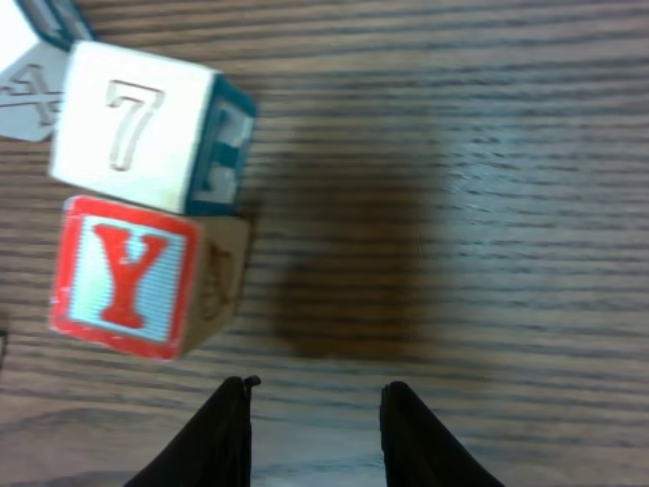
### Please tell me whether pixel (331, 92) or pixel (154, 200) is farther from the camera.
pixel (331, 92)

### the depth at pixel (431, 328)? Roughly is fine.
11 cm

### depth from camera for pixel (358, 434)
Roughly is fine.
11 cm

